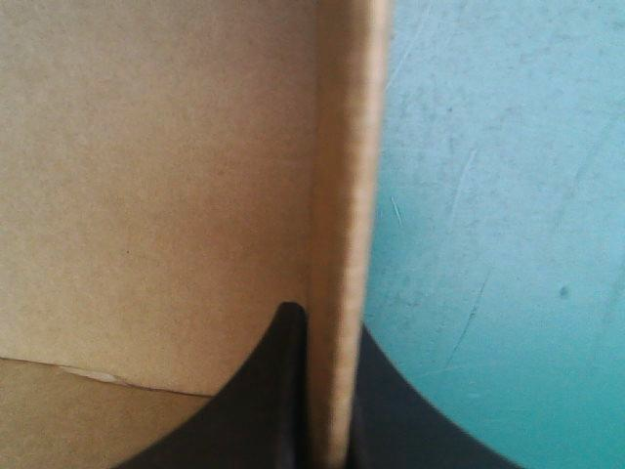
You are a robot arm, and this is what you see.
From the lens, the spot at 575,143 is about 19 cm away.
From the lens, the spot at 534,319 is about 20 cm away.
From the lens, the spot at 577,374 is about 20 cm away.
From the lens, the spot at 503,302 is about 20 cm away.
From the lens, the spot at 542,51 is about 18 cm away.
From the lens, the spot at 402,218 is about 19 cm away.
